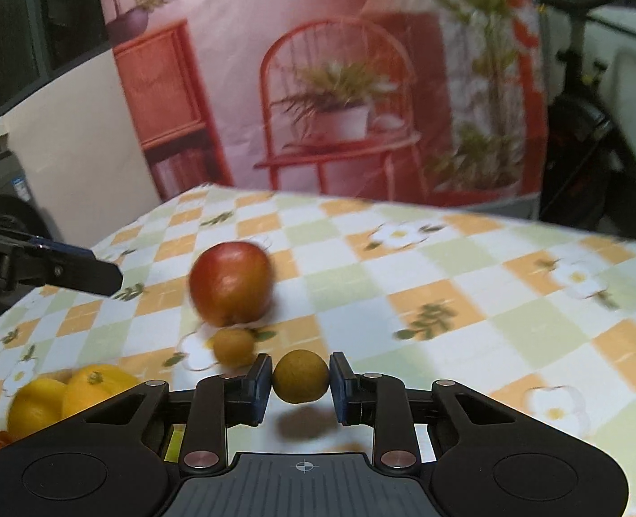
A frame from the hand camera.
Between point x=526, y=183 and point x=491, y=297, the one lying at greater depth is point x=526, y=183.
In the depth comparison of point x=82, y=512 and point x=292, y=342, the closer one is point x=82, y=512.
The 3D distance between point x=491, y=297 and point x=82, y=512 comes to 10 inches.
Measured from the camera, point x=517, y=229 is 12 inches away.
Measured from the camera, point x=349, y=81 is 32 inches away.
